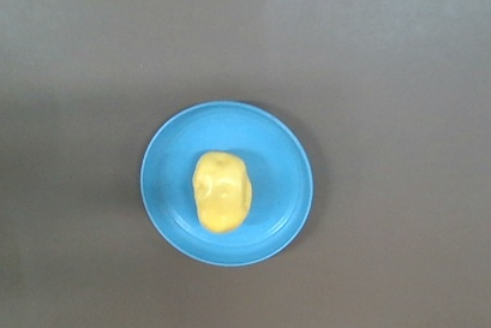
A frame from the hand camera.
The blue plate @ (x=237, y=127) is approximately 0.20 m in width.
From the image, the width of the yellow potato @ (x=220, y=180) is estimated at 0.06 m.
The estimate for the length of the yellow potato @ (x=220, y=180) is 0.09 m.
